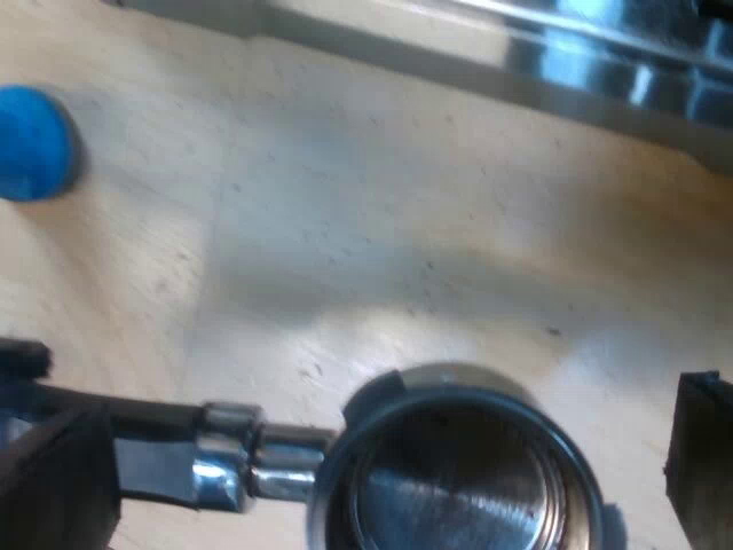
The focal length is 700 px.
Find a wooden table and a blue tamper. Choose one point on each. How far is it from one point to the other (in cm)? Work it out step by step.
Wooden table: at (367, 228), depth ≈ 27.8 cm
Blue tamper: at (30, 143), depth ≈ 29.1 cm
Gap in the image plane ≈ 14.4 cm
Depth gap = 29.1 - 27.8 = 1.3 cm
Total distance = sqrt(gap in the image plane^2 + depth gap^2) = sqrt(14.4^2 + 1.3^2) = 14.5 cm
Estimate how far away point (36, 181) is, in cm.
30.0
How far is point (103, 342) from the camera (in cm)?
32.0
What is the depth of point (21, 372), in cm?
20.6
